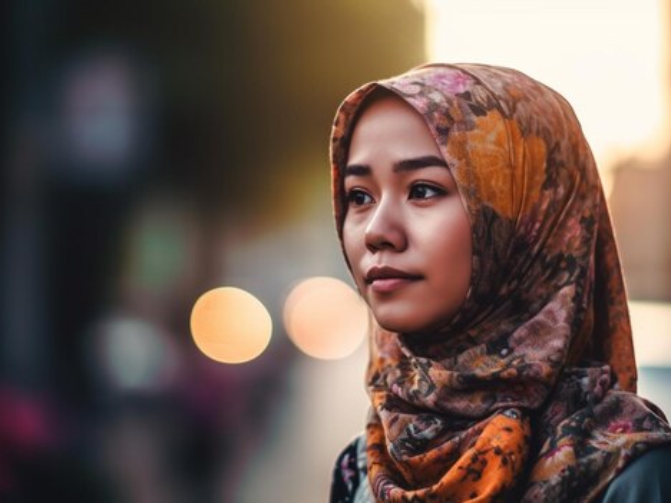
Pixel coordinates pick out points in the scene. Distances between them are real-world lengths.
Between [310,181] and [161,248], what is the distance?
732 centimetres

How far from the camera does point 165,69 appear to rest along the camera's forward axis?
1849 centimetres

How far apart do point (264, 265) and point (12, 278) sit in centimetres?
1580

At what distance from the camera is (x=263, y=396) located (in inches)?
612

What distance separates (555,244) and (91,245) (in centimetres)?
1286

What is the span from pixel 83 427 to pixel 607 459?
33.5ft

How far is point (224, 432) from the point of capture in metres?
12.3

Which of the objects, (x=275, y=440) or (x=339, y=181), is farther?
(x=275, y=440)

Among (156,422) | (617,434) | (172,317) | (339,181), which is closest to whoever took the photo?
(617,434)

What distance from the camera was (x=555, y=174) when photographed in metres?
2.50

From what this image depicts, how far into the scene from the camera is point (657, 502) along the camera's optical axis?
2225mm

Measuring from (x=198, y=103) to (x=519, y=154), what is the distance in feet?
58.8

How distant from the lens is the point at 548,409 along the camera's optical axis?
2.39m

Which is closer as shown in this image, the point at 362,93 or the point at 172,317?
the point at 362,93

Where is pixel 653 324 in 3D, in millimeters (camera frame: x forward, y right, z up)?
(10387, 2627, -605)

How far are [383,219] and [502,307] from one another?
29 centimetres

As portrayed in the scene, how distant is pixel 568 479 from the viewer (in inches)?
88.9

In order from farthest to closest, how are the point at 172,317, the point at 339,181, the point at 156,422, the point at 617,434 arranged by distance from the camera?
the point at 172,317, the point at 156,422, the point at 339,181, the point at 617,434

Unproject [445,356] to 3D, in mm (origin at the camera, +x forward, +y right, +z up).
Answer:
(2469, 216, -206)

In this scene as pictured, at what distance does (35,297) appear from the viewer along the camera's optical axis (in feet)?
38.5

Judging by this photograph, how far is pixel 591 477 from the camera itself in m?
2.27

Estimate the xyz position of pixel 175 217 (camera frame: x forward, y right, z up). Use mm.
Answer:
(19616, -2507, 540)

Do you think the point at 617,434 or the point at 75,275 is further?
the point at 75,275
